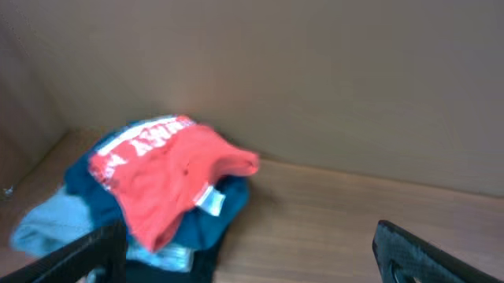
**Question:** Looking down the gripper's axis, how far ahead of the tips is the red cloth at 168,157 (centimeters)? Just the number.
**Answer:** 28

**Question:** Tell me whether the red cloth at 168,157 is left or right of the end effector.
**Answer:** left

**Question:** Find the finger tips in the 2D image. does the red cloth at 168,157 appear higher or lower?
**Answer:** higher

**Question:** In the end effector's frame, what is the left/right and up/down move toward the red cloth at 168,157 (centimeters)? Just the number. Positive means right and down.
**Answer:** (-13, 13)

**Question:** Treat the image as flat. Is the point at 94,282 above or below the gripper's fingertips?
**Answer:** below

